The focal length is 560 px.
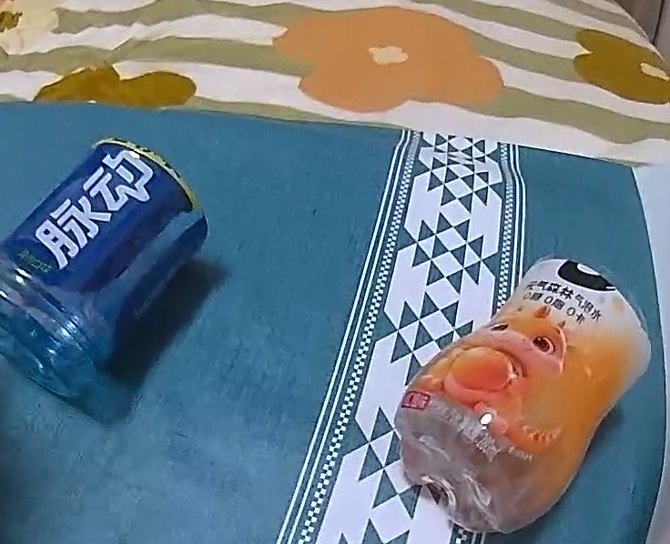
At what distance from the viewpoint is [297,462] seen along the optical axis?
0.623 ft

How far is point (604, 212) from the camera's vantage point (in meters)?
0.282

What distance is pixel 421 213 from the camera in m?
0.269

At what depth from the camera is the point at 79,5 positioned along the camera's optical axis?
0.843 m

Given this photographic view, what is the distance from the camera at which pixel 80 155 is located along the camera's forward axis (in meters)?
0.295

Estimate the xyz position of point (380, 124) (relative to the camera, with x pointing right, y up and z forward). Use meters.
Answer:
(0.055, 0.165, 0.608)

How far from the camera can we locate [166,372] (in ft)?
0.688

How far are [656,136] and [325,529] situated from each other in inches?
25.34

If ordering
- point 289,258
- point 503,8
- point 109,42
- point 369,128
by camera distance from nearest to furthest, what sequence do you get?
point 289,258
point 369,128
point 109,42
point 503,8

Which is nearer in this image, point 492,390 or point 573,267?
point 492,390

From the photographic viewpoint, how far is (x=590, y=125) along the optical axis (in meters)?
0.616

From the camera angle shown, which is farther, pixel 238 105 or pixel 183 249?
pixel 238 105

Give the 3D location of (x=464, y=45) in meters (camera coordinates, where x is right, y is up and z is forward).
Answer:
(0.189, 0.318, 0.722)

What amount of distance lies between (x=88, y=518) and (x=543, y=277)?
18.2cm

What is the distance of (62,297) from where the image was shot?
16.6 cm

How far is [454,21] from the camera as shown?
76.5 centimetres

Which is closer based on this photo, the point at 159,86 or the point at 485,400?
the point at 485,400

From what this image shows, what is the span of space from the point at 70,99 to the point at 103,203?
0.566 metres

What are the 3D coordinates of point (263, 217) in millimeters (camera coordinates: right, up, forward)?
(-33, 26, 262)

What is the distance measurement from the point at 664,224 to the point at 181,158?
26.3 centimetres

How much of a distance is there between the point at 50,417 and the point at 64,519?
4.4 cm

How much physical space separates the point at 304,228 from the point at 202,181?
0.202ft

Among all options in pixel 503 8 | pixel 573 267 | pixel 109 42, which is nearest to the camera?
pixel 573 267
